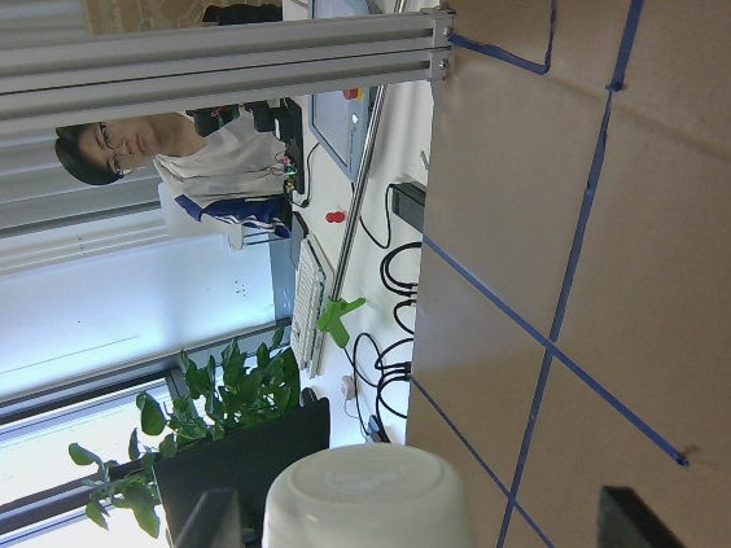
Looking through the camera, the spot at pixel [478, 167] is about 62.5 cm away.
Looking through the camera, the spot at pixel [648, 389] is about 49.3 cm away.
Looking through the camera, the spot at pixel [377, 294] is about 111.0 cm away.
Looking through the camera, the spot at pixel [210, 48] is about 50.5 cm away.
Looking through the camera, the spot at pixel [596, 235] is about 50.5 cm away.
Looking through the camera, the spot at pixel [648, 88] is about 42.9 cm away.
